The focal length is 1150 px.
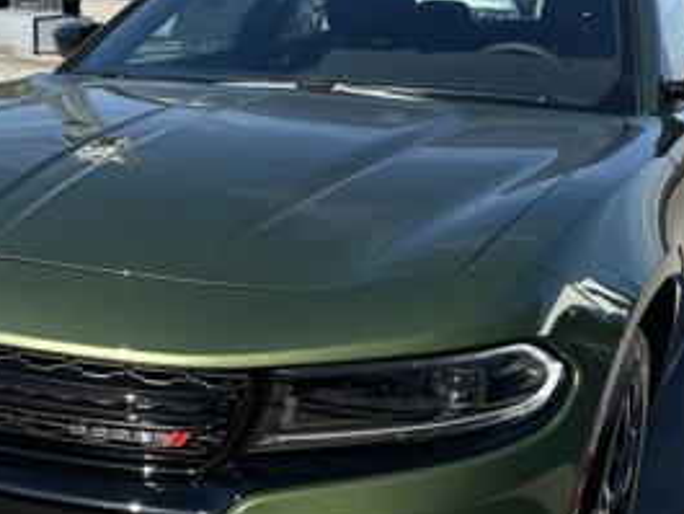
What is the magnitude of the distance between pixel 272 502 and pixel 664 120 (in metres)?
1.78

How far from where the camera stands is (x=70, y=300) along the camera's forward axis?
1751 millimetres

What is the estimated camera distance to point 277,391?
5.67 ft

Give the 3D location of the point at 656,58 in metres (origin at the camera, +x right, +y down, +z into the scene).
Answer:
(0.81, -0.52, 3.21)

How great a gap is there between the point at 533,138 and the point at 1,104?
1307 millimetres

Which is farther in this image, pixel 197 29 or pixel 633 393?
pixel 197 29

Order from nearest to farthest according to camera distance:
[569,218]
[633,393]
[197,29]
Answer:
[569,218], [633,393], [197,29]

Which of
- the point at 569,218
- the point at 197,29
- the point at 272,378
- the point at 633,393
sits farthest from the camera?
the point at 197,29

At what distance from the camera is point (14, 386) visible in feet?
5.74

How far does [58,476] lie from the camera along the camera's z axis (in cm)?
172

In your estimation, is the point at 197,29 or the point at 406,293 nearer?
the point at 406,293

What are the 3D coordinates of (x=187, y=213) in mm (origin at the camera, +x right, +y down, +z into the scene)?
(-274, -78, 2026)

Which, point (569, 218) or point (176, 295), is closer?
point (176, 295)

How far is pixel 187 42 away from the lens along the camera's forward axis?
3450 millimetres

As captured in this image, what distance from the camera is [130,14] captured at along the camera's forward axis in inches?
147

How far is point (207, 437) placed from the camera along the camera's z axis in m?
1.74

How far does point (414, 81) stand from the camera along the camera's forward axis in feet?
10.2

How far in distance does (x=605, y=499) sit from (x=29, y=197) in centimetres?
128

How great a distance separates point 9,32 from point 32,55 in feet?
2.87

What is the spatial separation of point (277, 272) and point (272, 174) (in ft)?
1.50

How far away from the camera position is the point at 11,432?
1773mm

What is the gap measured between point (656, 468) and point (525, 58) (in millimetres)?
1385

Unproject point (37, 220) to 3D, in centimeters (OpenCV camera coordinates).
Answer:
(-54, -7, 199)
